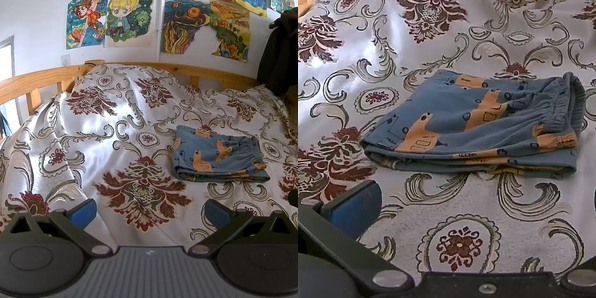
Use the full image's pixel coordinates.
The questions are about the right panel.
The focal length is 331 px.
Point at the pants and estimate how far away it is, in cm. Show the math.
Pixel: (480, 126)
Edges: (377, 120), (583, 125)
Apparent size = sqrt((583 - 377)**2 + (125 - 120)**2) = 206 px
Actual size ~ 23.6 cm
Distance from the camera = focal length * actual size / apparent size = 331 * 23.6 / 206 = 37.9 cm
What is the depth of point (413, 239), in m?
0.256
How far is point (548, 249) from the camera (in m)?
0.239
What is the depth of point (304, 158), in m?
0.354
